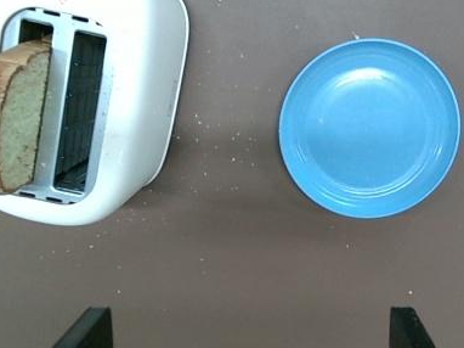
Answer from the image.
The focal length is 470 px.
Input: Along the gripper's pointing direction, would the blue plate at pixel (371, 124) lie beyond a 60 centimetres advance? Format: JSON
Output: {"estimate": false}
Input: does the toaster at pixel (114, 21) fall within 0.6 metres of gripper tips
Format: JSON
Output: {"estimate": true}
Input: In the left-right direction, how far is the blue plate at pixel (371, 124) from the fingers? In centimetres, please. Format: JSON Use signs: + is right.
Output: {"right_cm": 10.9}
